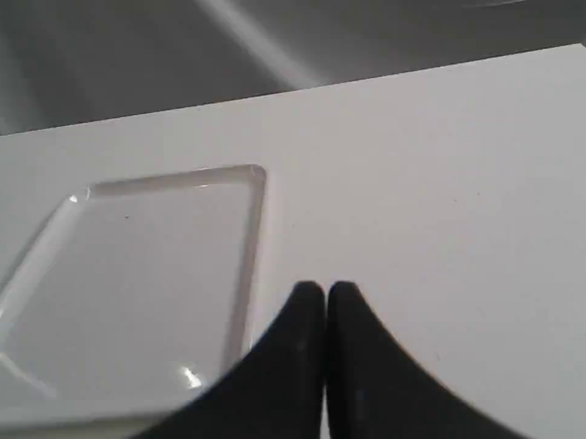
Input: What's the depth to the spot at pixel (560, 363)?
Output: Close to 30.8 cm.
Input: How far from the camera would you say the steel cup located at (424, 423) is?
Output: I can't see the steel cup here.
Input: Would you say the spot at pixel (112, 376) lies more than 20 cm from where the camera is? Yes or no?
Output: Yes
